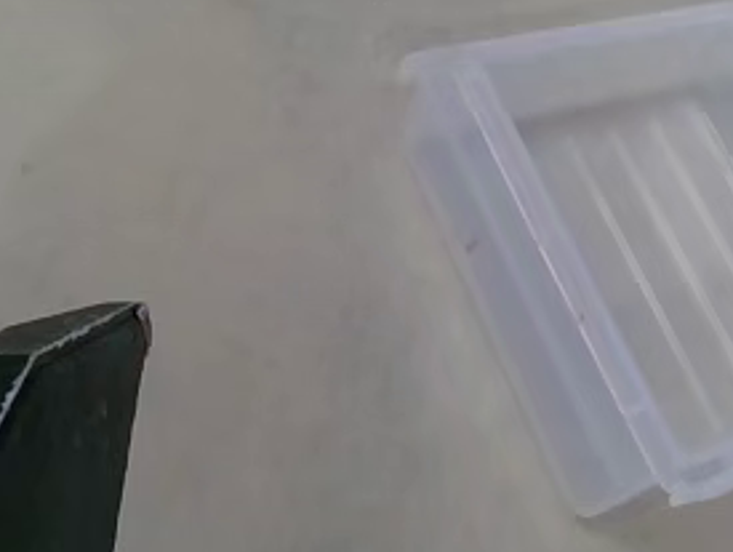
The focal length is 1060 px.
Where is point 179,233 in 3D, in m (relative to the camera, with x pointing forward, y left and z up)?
(0.202, 0.035, 0.008)

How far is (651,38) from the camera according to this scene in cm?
24.1

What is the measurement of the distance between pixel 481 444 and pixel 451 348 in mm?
20

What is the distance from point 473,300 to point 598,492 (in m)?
0.046

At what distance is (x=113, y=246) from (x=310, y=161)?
46mm

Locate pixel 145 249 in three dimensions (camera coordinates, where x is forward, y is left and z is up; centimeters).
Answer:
(19.8, 4.1, 0.5)

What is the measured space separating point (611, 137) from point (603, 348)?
0.072 meters

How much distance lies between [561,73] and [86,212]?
0.108m

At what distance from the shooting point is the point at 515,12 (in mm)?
256

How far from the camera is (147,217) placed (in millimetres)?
201

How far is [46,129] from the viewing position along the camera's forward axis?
0.664ft

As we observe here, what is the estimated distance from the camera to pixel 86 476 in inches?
3.43

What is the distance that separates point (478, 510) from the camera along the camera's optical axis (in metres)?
0.194

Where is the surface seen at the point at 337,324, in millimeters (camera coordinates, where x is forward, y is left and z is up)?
(203, 5, -9)

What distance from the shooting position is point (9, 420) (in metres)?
0.071

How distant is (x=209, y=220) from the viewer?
0.673 feet

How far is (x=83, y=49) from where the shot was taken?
21.3 cm

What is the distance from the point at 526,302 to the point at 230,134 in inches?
2.72
